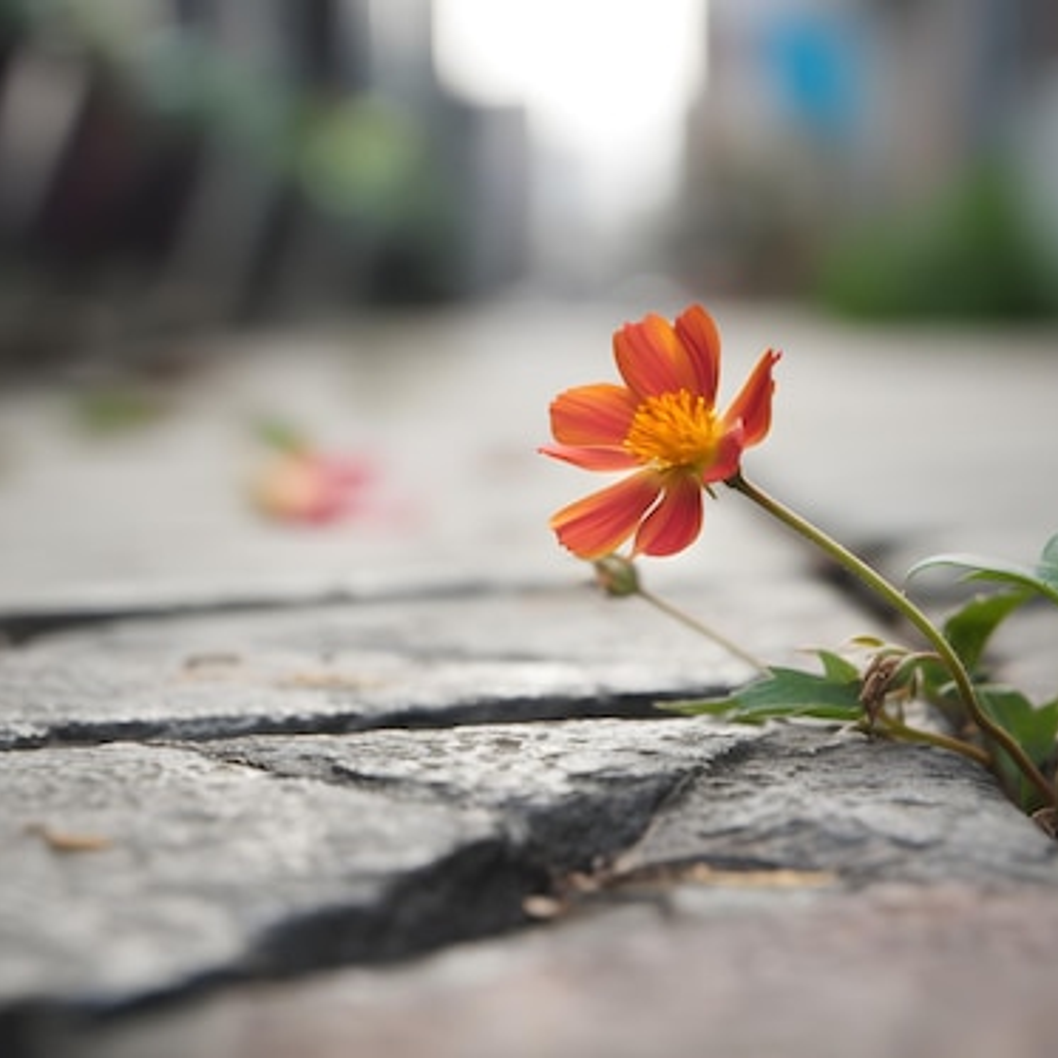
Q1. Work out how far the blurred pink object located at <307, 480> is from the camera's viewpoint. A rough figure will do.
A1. 0.86 metres.

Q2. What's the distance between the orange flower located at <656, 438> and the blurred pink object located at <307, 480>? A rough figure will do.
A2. 0.41 metres.

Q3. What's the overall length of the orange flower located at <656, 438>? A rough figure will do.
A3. 0.05 metres.

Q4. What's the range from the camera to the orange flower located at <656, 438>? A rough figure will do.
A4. 0.46 metres.

